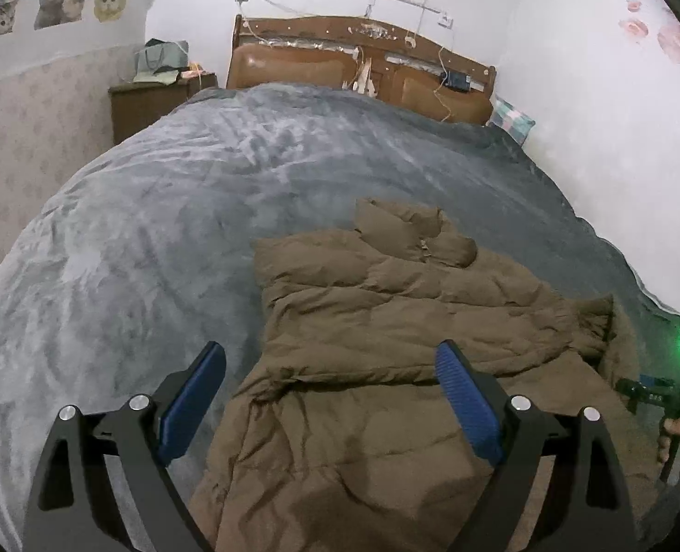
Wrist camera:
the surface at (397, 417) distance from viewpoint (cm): 22.1
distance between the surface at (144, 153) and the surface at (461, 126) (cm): 167.1
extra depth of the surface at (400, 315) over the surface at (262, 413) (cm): 6.7
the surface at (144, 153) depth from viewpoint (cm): 53.0
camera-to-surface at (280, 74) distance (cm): 141.5
